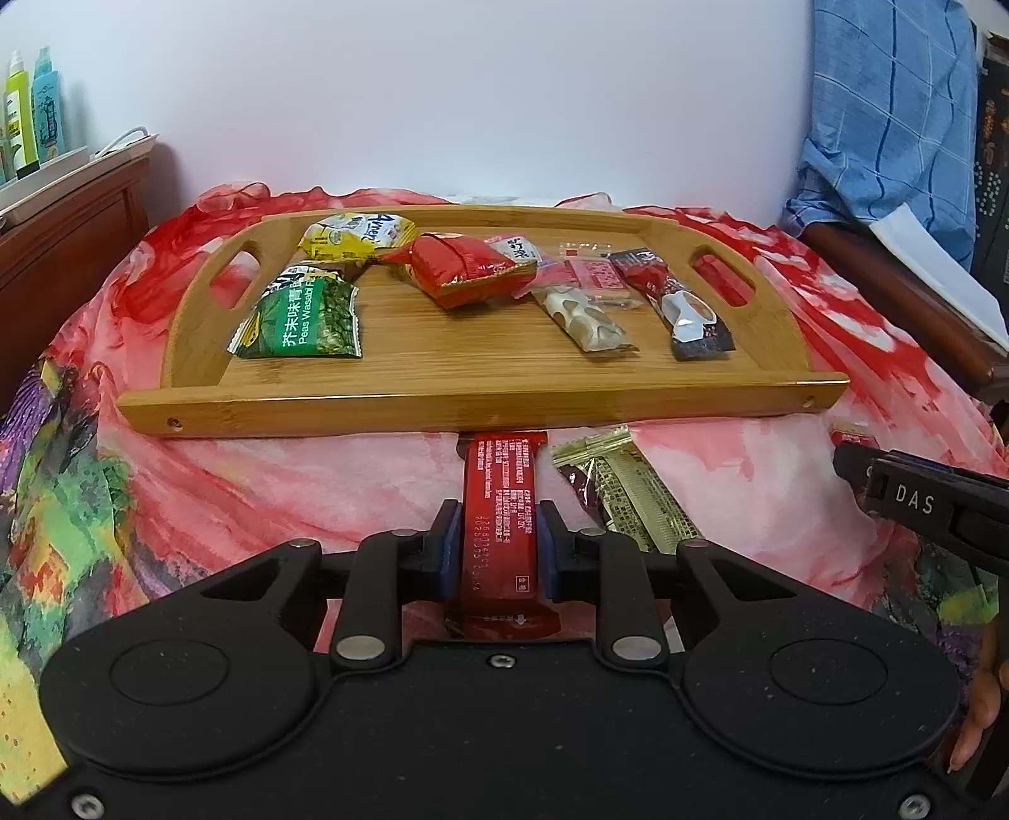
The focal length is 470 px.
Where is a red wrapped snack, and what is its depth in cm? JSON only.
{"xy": [467, 269], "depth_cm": 24.4}
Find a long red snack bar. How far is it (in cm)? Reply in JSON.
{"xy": [499, 505], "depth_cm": 15.3}
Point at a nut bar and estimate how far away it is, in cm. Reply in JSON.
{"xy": [587, 319], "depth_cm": 24.2}
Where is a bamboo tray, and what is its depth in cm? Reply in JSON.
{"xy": [480, 410], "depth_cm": 19.4}
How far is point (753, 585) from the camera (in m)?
0.078
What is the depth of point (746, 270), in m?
0.294
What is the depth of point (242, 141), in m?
0.500
